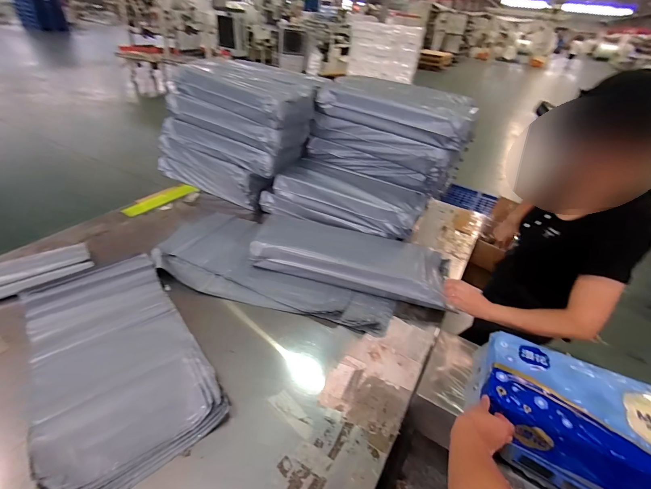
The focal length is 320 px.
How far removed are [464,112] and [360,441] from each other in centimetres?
114.3

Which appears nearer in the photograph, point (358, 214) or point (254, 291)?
point (254, 291)

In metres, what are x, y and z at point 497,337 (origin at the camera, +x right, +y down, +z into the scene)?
(0.424, 0.228, 0.780)

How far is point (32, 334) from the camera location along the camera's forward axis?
0.857 metres

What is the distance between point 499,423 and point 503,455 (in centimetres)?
21.8

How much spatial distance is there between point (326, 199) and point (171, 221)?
2.428 ft

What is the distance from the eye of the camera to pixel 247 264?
1182mm

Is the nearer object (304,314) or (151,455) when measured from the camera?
(151,455)

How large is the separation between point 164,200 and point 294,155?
652mm

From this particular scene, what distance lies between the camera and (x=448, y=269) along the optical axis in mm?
1261

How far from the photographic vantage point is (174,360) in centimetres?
85.3

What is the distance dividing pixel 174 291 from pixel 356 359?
62.8 cm

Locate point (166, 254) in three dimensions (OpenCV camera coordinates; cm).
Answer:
(-58.6, 3.7, 116.6)

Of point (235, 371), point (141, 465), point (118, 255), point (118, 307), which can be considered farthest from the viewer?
point (118, 255)

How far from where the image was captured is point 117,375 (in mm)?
815

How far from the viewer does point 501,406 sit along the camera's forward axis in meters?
0.644

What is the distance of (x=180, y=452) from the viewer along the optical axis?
688 mm

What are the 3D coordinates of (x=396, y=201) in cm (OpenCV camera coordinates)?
(28.3, -17.2, 125.4)

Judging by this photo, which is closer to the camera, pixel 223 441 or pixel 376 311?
pixel 223 441

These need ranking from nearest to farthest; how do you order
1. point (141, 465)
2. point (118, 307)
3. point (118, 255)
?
point (141, 465)
point (118, 307)
point (118, 255)

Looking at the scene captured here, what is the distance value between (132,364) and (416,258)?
938 mm

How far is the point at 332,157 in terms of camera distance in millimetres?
1481

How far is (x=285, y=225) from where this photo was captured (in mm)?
1250
